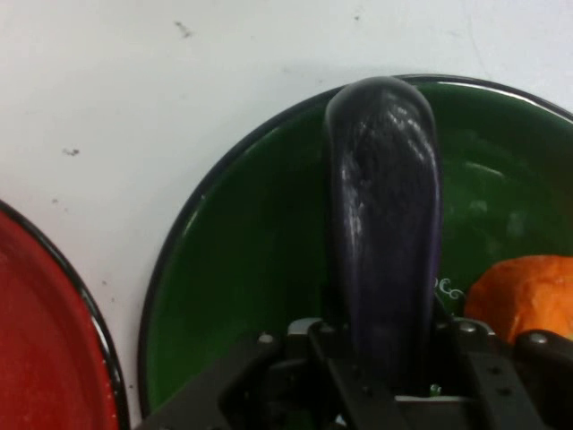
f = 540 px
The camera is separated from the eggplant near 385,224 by 0.15 meters.
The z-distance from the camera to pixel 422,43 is 0.26 meters.
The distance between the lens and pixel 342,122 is 0.16 meters.
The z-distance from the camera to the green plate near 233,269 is 0.24 meters.
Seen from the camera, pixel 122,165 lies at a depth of 0.26 meters.
